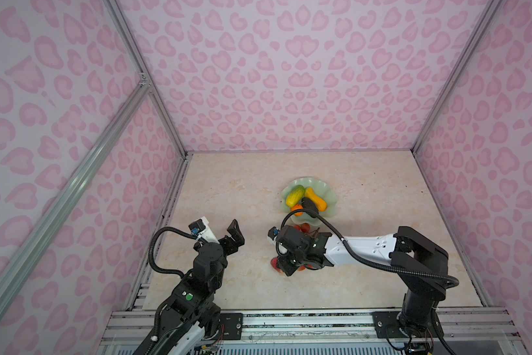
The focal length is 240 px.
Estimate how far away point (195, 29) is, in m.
0.84
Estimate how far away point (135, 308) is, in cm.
81.4
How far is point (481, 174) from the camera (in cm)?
87.6
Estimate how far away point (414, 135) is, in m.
1.20
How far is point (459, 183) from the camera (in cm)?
98.2
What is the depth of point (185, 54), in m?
0.90
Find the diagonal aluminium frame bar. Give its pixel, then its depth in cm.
(109, 131), 74.7 cm
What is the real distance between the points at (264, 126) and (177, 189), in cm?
49.4
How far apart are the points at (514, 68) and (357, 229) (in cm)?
71.5
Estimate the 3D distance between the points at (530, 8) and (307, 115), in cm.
75.7
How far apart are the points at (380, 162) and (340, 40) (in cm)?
59.6
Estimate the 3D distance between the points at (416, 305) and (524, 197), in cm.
48.6
